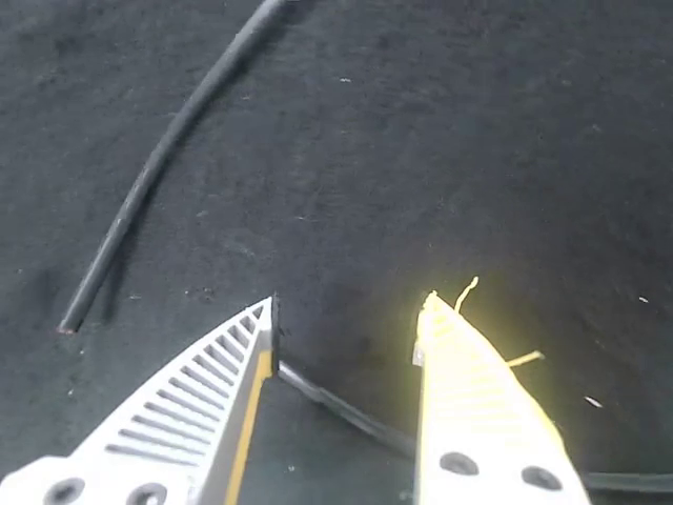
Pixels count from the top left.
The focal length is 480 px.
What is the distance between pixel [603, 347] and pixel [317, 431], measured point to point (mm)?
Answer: About 90 mm.
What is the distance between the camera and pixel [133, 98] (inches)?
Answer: About 6.4 in.
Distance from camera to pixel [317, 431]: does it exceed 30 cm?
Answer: No.
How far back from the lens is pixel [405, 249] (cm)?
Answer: About 15.2 cm.
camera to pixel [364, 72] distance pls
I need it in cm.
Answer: About 16.3 cm.
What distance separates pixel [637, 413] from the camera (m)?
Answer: About 0.142 m.
